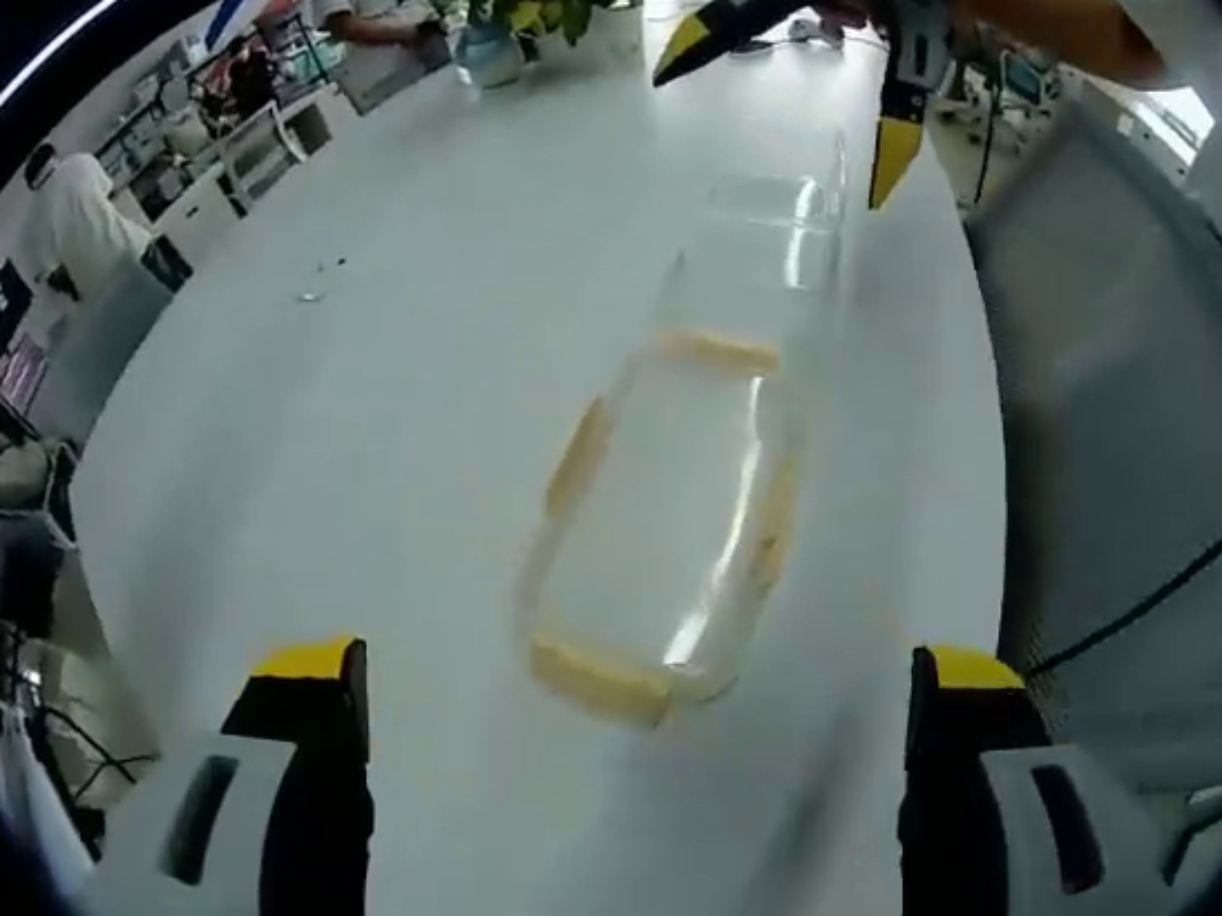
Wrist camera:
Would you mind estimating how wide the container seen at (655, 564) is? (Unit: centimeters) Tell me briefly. Somewhere near 11.4 cm.
